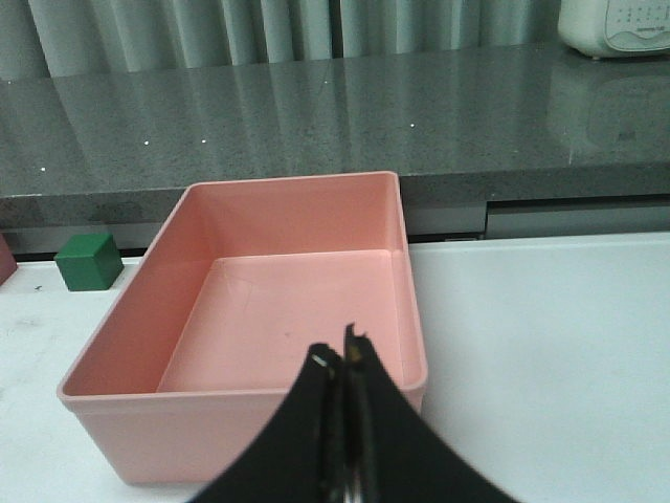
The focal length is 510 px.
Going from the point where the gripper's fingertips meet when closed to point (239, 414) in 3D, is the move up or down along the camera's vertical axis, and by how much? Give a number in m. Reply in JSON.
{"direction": "down", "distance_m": 0.079}

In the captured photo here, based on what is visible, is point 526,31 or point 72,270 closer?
point 72,270

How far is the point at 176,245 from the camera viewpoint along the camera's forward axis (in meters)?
0.524

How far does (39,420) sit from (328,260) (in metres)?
0.324

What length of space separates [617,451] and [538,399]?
64mm

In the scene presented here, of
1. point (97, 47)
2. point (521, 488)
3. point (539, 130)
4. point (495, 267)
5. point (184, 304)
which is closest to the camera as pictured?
point (521, 488)

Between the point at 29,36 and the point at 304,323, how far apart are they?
1.090 meters

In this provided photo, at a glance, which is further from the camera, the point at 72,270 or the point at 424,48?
the point at 424,48

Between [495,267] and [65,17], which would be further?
[65,17]

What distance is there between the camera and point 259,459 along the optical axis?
2.80 inches

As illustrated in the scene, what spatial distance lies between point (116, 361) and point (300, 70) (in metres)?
0.786

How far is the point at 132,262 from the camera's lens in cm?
64.4

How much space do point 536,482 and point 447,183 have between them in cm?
32.7

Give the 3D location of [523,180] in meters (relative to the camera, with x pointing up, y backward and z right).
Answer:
(0.066, -0.582, 0.216)

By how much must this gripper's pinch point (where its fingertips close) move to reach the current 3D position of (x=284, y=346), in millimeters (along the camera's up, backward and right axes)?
(-70, -374, -48)

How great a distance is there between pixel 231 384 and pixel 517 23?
96.3 centimetres

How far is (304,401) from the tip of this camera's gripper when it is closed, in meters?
0.031

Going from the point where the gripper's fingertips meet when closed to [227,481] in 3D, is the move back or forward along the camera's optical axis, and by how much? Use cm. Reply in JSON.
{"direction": "back", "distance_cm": 5.0}

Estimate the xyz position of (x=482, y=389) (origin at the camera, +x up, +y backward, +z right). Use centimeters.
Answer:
(-12.5, -43.3, 12.6)

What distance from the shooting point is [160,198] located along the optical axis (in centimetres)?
61.1

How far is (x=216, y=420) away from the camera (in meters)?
0.333

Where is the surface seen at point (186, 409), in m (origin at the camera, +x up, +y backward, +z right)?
(-0.107, -0.327, -0.091)

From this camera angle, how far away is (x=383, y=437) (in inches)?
2.98

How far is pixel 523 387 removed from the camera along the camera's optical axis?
43.2cm

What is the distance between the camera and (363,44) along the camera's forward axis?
43.84 inches

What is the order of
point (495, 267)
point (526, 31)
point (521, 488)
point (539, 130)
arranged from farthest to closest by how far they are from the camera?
point (526, 31) > point (539, 130) > point (495, 267) > point (521, 488)

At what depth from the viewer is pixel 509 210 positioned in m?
0.617
